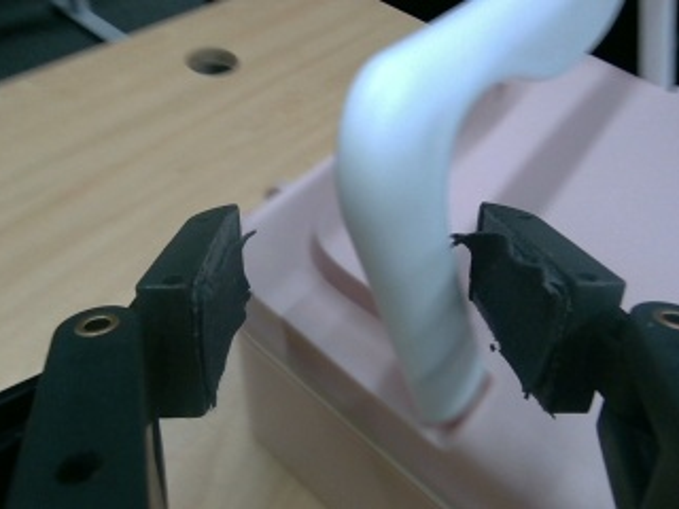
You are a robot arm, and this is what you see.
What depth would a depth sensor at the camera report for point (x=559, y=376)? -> Somewhere near 8.3 centimeters.
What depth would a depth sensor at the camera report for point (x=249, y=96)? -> Somewhere near 41.7 centimeters.
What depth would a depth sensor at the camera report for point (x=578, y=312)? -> Somewhere near 7.8 centimeters.
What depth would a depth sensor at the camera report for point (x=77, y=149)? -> Somewhere near 34.6 centimeters.
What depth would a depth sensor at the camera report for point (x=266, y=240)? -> Somewhere near 17.1 centimeters.
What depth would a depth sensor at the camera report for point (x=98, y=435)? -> Somewhere near 5.2 centimeters.
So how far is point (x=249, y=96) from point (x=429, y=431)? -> Somewhere around 36.6 centimeters.
